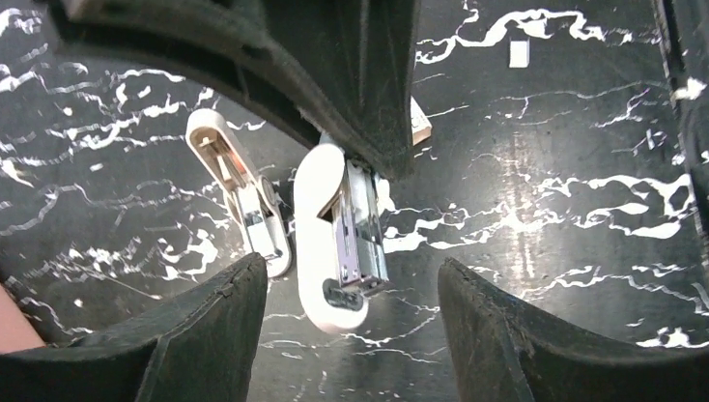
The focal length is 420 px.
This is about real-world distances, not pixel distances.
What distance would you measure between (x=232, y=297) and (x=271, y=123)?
0.07m

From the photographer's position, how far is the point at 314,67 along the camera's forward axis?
126 mm

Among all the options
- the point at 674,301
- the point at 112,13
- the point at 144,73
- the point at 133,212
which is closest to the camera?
the point at 112,13

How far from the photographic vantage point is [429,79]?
0.977ft

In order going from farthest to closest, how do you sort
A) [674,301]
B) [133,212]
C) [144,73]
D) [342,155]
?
[144,73]
[133,212]
[674,301]
[342,155]

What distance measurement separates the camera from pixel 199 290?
4.22 inches

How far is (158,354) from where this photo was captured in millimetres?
69

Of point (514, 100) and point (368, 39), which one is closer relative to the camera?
point (368, 39)

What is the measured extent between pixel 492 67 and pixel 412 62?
0.17 metres

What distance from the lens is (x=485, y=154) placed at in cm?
27.9

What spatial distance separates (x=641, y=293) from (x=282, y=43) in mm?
250

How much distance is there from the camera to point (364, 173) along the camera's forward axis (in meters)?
0.15

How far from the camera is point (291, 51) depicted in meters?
0.12

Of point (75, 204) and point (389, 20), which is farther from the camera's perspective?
point (75, 204)

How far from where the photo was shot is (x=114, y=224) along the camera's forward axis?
0.31m

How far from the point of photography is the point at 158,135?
321 millimetres

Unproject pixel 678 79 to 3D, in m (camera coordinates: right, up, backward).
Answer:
(0.214, 0.080, -0.274)

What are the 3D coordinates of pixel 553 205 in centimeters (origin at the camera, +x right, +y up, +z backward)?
(12.6, -0.3, -26.4)

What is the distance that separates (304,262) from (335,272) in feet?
0.04

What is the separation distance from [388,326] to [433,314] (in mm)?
29

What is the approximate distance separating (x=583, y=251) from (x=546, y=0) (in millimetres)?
180

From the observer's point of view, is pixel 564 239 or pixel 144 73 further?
pixel 144 73

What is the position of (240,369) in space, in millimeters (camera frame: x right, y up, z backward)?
(-32, -47, -115)
